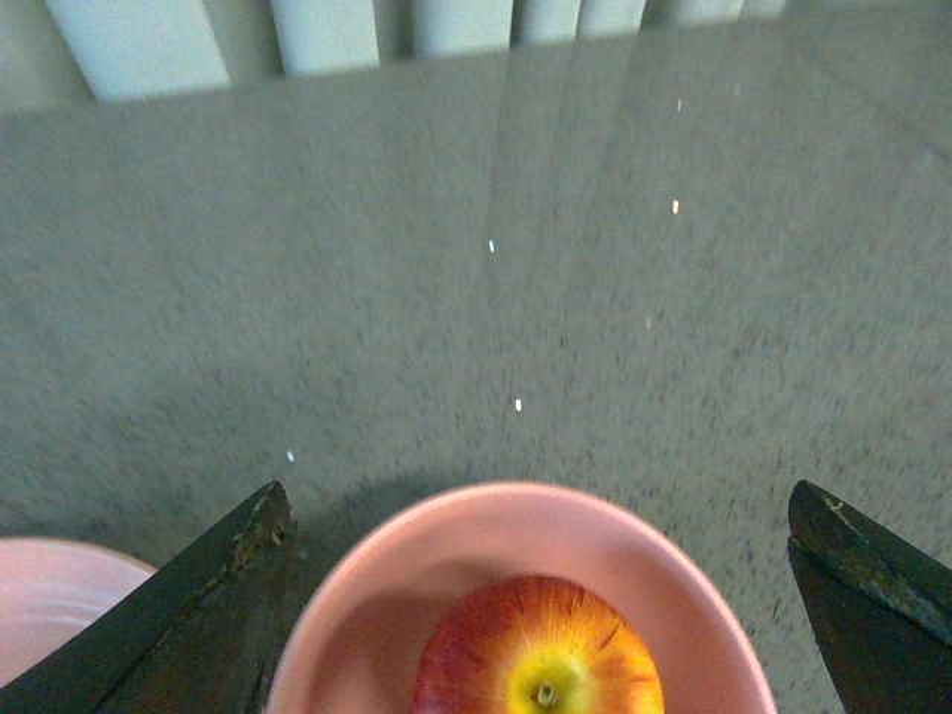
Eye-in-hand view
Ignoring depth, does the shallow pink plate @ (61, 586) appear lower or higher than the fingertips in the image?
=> lower
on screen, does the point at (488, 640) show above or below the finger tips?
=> below
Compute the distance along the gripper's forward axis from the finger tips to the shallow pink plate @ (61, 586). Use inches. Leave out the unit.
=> 2.1
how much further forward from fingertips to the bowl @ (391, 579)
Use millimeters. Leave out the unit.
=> 46
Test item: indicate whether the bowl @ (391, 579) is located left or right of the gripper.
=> left
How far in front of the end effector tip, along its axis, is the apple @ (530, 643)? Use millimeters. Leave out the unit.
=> 20
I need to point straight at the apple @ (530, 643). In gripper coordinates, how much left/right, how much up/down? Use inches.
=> right by 0.2; down by 2.8
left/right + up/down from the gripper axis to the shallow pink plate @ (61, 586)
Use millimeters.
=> left by 145; down by 91
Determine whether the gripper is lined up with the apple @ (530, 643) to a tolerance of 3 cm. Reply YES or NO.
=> NO
